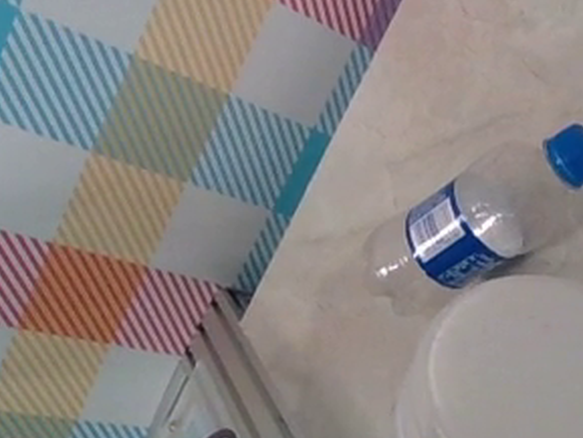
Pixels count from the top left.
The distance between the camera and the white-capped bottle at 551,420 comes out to 9.0 centimeters.
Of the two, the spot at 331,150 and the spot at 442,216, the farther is the spot at 331,150.
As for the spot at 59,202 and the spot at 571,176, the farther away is the spot at 59,202.
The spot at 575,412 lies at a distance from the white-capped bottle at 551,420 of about 0.3 centimeters.
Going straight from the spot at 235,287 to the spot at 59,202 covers 18.6 centimeters.
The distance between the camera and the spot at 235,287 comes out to 77.3 centimeters.
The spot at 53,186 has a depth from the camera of 66.5 centimeters.
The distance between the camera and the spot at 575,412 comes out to 9.1 centimeters.
